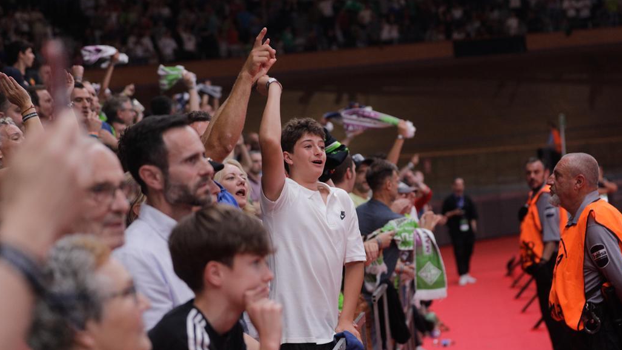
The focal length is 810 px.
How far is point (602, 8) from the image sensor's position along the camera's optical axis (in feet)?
68.2

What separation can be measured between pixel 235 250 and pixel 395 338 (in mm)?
3965

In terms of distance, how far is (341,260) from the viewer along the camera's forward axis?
13.2 feet

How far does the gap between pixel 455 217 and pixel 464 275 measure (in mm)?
1102

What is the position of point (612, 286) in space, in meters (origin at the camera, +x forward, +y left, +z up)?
(4.98, -1.85, -0.68)

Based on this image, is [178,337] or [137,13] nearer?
[178,337]

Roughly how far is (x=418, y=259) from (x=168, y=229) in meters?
4.41

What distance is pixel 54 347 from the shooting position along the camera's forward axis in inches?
66.9

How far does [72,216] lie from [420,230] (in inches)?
204

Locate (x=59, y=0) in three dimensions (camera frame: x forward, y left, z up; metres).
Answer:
(17.96, 5.54, 3.85)

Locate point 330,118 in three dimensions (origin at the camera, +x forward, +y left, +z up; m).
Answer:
(8.23, -0.20, 0.57)

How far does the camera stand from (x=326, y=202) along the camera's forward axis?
410 centimetres

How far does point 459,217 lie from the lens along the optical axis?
531 inches

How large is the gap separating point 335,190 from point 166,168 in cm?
176

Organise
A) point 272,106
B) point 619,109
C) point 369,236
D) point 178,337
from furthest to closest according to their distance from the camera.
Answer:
1. point 619,109
2. point 369,236
3. point 272,106
4. point 178,337

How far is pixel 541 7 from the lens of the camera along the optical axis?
20572 millimetres

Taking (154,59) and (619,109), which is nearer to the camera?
(154,59)

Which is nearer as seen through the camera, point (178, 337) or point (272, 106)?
point (178, 337)

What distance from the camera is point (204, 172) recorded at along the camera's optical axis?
2585mm

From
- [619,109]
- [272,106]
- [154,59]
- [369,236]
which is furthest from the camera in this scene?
[619,109]

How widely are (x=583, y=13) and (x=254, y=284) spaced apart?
66.5 feet

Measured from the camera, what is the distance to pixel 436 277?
6749 millimetres

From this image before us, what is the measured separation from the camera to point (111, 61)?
800cm
